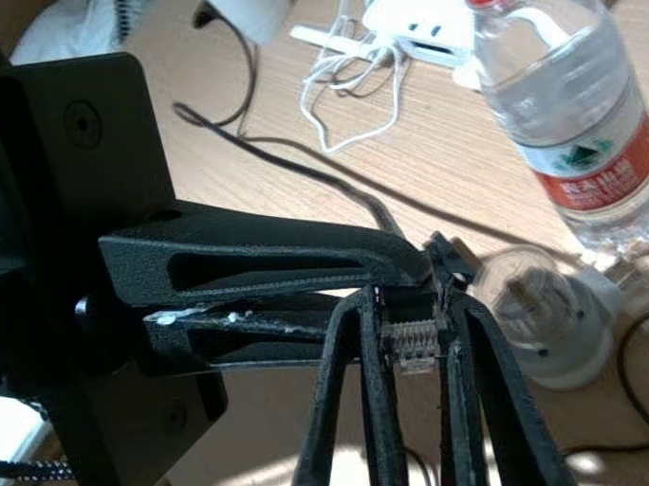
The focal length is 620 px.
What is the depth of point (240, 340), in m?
0.155
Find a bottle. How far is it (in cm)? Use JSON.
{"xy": [574, 128], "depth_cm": 28.2}
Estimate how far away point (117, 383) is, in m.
0.166
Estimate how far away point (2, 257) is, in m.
0.148
